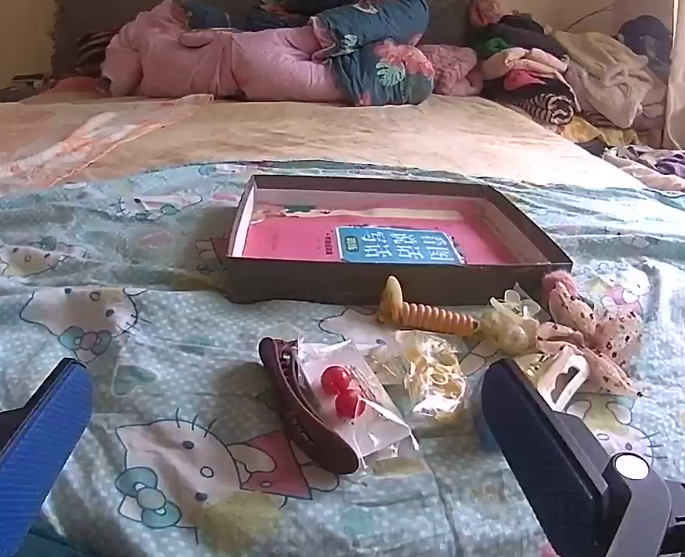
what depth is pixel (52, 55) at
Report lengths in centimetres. 202.9 cm
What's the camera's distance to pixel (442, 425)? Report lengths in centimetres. 26.9 cm
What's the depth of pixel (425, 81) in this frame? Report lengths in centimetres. 137.1 cm
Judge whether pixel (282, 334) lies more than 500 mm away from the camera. nope
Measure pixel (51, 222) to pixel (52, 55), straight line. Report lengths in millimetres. 2307 mm
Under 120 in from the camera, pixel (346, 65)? yep
